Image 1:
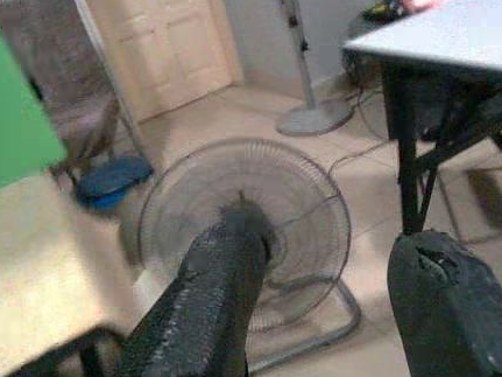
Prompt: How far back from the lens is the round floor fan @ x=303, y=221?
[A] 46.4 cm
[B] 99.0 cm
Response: B

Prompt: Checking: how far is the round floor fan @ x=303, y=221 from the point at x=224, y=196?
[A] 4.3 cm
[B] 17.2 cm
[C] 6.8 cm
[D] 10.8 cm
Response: B

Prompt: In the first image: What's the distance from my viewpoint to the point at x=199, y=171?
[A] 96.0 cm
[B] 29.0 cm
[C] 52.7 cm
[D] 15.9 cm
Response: A

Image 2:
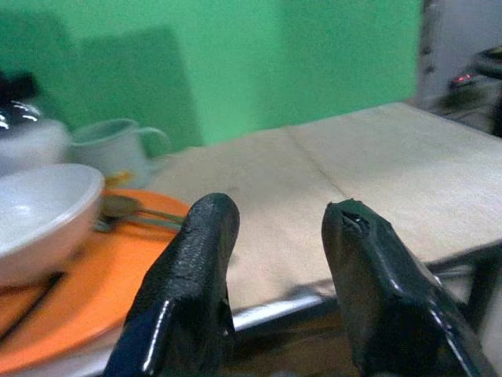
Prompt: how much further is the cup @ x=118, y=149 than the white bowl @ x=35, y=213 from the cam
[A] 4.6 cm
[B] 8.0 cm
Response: B

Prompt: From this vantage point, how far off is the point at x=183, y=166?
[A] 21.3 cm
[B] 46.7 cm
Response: B

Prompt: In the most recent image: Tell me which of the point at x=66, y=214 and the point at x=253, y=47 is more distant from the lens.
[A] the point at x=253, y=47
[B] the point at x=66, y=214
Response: A

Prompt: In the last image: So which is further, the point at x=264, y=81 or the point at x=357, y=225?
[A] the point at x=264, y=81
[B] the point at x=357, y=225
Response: A

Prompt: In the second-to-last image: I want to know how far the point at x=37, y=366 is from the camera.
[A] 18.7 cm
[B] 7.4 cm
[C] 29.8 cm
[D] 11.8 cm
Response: C

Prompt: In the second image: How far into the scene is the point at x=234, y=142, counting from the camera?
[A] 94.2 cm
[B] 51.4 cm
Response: B

